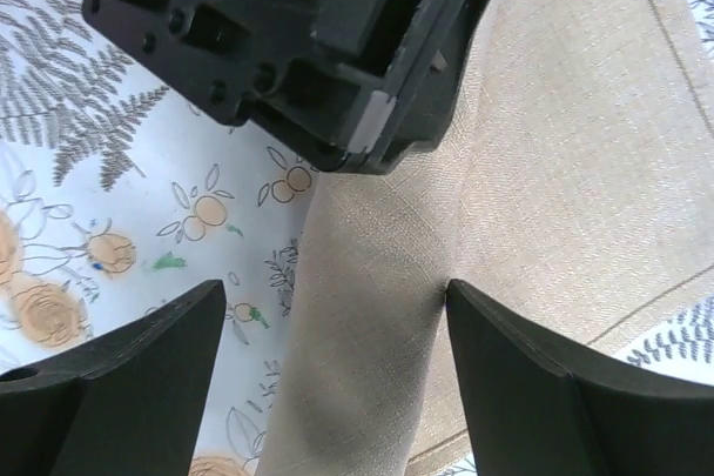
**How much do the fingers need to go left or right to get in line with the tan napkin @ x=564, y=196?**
8.8 centimeters to the right

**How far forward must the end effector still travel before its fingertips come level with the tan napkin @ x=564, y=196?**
approx. 4.3 centimeters

